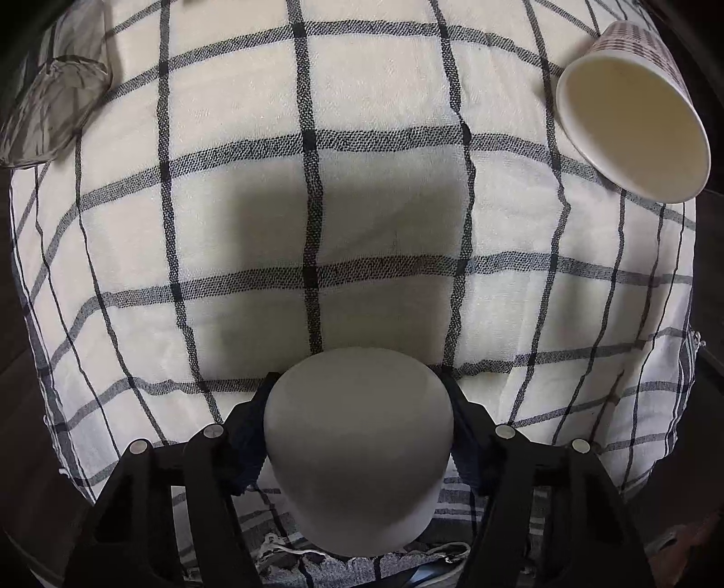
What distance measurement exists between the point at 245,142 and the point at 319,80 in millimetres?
35

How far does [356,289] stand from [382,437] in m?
0.055

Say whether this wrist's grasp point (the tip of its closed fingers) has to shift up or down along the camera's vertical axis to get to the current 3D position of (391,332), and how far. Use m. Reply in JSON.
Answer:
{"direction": "up", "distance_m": 0.025}

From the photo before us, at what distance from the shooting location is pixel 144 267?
0.094m

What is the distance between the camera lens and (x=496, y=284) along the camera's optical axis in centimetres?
10.6

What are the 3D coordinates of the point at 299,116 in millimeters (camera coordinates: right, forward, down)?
(-21, 78, -66)

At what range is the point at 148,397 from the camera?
12.1cm

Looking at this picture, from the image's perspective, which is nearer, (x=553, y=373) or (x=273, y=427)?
(x=273, y=427)

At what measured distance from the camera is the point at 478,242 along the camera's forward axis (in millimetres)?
99

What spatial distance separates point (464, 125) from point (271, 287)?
0.096 metres

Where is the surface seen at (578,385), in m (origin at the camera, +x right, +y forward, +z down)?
(0.150, 0.140, 0.053)

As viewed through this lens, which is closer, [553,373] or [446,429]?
[446,429]

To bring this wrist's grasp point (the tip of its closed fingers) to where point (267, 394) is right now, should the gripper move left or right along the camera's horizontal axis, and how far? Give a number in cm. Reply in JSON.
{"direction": "left", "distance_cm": 3.4}

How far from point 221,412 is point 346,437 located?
0.090 m

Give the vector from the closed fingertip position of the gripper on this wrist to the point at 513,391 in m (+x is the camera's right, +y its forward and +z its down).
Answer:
(0.087, 0.002, 0.012)

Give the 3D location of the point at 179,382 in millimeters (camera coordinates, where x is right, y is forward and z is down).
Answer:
(-92, 117, 38)

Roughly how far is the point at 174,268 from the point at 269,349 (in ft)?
0.177

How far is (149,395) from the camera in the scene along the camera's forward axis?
12.0cm

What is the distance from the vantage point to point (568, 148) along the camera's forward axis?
0.083 meters

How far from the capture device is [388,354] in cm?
9.4

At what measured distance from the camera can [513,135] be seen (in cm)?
8.2

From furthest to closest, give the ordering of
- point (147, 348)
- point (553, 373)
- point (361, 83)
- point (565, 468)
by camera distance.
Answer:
point (553, 373) → point (147, 348) → point (361, 83) → point (565, 468)

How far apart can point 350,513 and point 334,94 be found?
136mm

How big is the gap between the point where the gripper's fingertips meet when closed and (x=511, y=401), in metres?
0.091

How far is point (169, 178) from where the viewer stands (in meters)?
0.081

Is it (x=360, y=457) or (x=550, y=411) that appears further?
(x=550, y=411)

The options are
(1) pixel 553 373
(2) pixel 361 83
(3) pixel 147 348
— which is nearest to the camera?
(2) pixel 361 83
